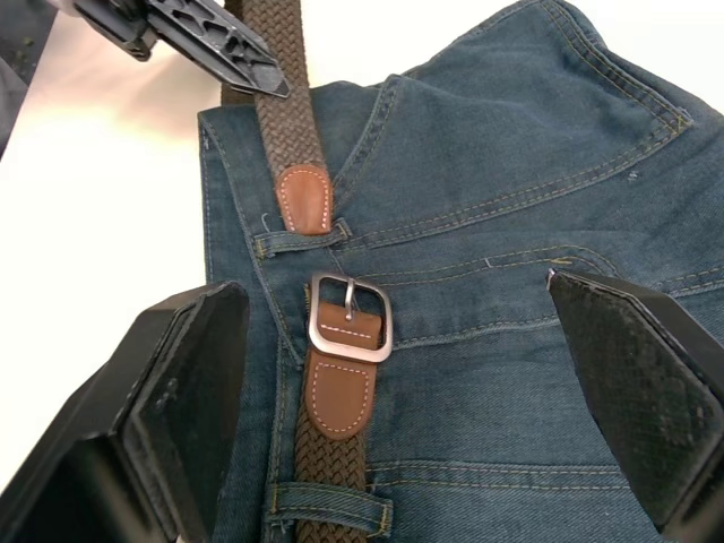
The span of the silver buckle from edge to edge is 39 millimetres.
